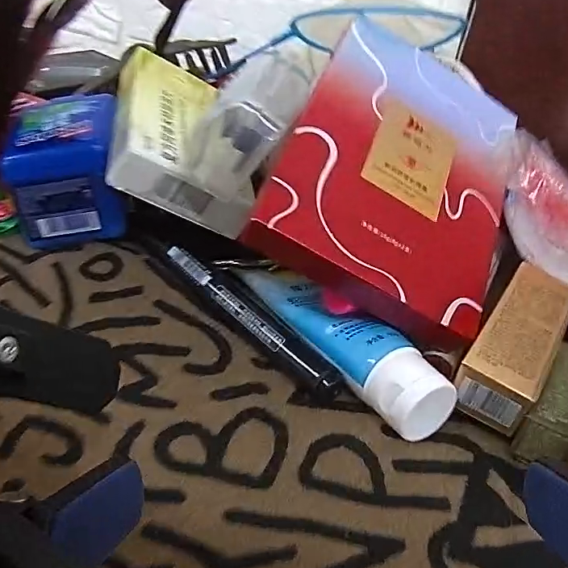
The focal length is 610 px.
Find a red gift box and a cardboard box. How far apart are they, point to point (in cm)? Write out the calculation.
Red gift box: at (382, 200), depth ≈ 23.1 cm
Cardboard box: at (503, 374), depth ≈ 21.4 cm
Difference in the image plane ≈ 7.9 cm
Depth difference = 23.1 − 21.4 = 1.7 cm
Straight-line distance = √(difference in the image plane² + depth difference²) = √(7.9² + 1.7²) = 8.1 cm
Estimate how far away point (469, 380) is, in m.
0.216
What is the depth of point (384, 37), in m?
0.259
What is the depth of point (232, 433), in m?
0.206
